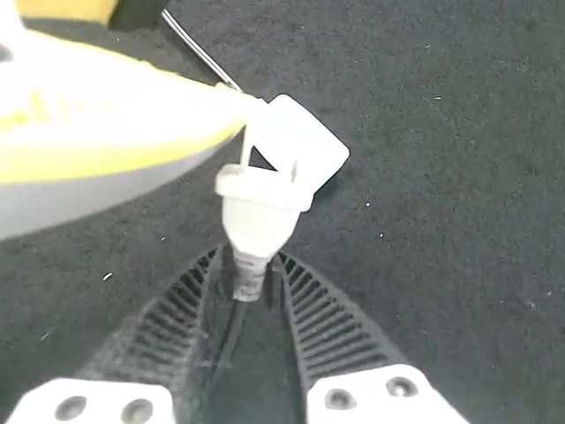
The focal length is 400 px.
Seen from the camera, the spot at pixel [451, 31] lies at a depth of 26.8cm.
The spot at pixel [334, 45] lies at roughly 24.8cm from the camera.
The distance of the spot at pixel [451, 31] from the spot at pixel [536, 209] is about 12.8cm.
